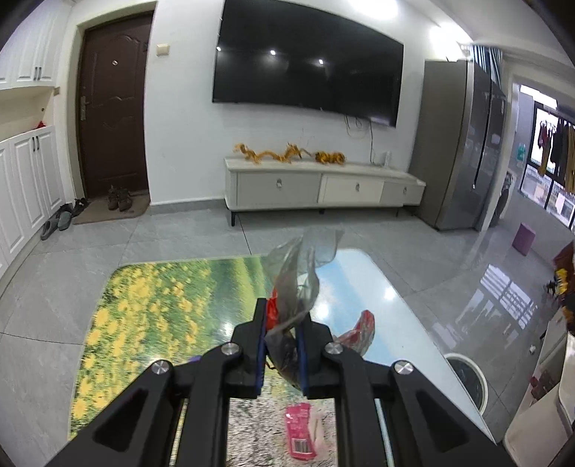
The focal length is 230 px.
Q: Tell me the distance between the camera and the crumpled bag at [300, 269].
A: 0.1 m
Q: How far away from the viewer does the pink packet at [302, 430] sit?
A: 0.2 m
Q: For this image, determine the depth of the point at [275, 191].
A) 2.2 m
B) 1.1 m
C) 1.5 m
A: C)
